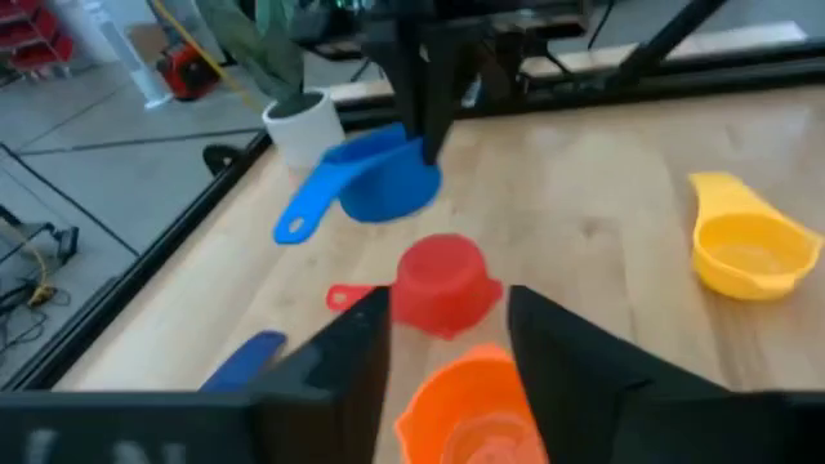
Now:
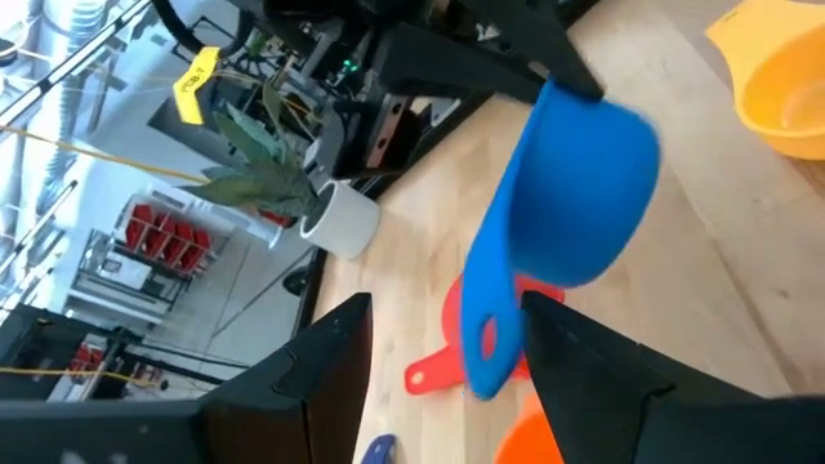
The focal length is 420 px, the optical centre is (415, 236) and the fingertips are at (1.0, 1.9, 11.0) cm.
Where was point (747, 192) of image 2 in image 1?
[663, 288]
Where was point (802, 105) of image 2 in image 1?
[723, 252]
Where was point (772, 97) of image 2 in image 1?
[715, 237]
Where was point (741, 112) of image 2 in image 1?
[696, 234]
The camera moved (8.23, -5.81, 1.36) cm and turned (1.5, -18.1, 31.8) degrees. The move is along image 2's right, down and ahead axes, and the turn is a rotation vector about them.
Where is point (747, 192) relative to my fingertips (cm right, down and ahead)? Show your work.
Match in image 1: (663, 288)
Lens distortion: small
With the camera's turn undone = (663, 288) rotated by (-1.5, 18.1, -31.8) degrees = (874, 92)
Shift in x = 874 - 747 = 127 px
Pixels from centre = 874 - 415 = 459 px
Depth = (focal length × move right - pixels from centre × move ahead) / shift = (420 × 8.23 - 459 × 1.36) / 127 = (3456.6 - 624.24) / 127 = 2832.36 / 127 = 22.3 cm
Right of the camera ≈ 17.8 cm
Down from the camera ≈ -2.4 cm
Offset = (right, down, depth) - fingertips = (17.8, -2.4, 22.3) - (1.0, 1.9, 11.0) = (16.8, -4.3, 11.3) cm
Is that point where the fingertips would close? no
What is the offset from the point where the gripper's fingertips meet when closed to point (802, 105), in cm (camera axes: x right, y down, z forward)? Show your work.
Match in image 1: (723, 252)
Lens distortion: small
With the camera's turn undone = (723, 252) rotated by (-1.5, 18.1, -31.8) degrees = (934, 2)
Shift in x = 934 - 802 = 132 px
Pixels from centre = 934 - 415 = 519 px
Depth = (focal length × move right - pixels from centre × move ahead) / shift = (420 × 8.23 - 519 × 1.36) / 132 = (3456.6 - 705.84) / 132 = 2750.76 / 132 = 20.8 cm
Right of the camera ≈ 19.4 cm
Down from the camera ≈ -6.6 cm
Offset = (right, down, depth) - fingertips = (19.4, -6.6, 20.8) - (1.0, 1.9, 11.0) = (18.4, -8.5, 9.8) cm
Is that point where the fingertips would close? no
